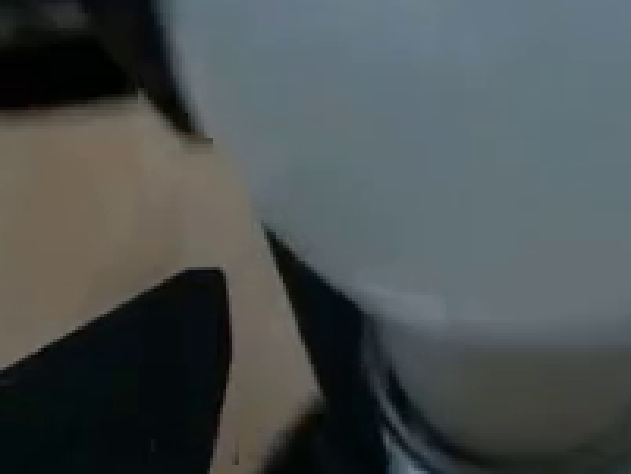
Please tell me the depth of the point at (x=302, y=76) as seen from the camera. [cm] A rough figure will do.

7 centimetres or so.

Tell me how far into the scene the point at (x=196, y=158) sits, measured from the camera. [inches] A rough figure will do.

Roughly 10 inches from the viewpoint.

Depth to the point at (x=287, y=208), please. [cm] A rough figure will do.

Roughly 8 centimetres from the viewpoint.

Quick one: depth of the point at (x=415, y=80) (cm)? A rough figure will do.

7 centimetres from the camera.

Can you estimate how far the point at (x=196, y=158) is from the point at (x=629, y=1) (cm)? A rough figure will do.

Roughly 21 centimetres.

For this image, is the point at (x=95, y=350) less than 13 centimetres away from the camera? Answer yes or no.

yes

